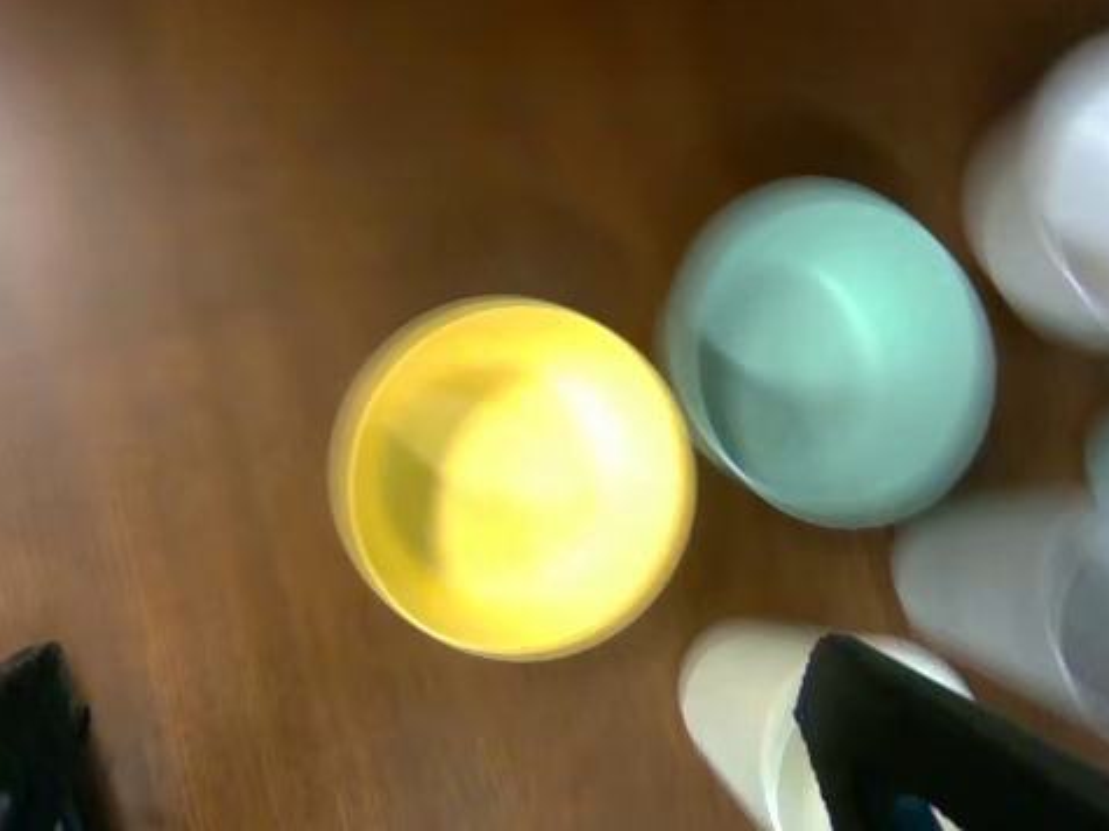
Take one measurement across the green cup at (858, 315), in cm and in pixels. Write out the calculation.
True span ≈ 11.9 cm
Endpoints: (740, 477), (924, 227)
Span in pixels = √((924 − 740)² + (477 − 227)²) = 310 px
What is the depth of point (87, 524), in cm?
28.4
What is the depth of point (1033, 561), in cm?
24.5
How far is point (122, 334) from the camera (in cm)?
29.0
